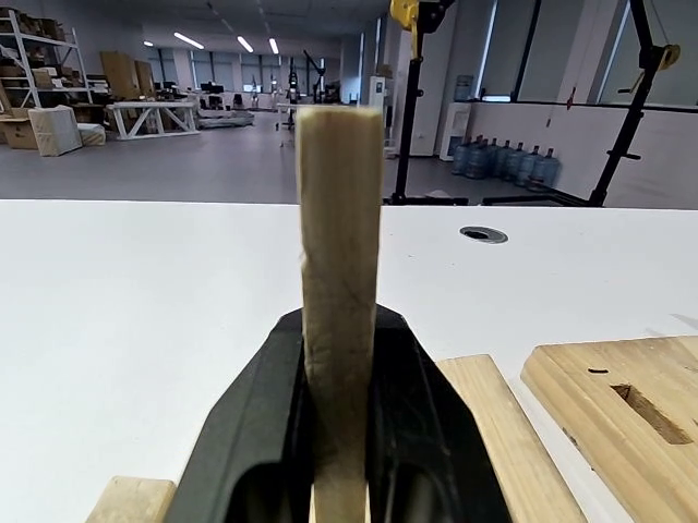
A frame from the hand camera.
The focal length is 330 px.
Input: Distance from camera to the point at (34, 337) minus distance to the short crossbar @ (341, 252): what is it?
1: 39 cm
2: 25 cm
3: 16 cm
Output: 3
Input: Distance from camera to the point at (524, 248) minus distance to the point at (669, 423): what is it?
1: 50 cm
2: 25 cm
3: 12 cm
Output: 2
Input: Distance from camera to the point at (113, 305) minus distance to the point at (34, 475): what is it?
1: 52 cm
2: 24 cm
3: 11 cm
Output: 3
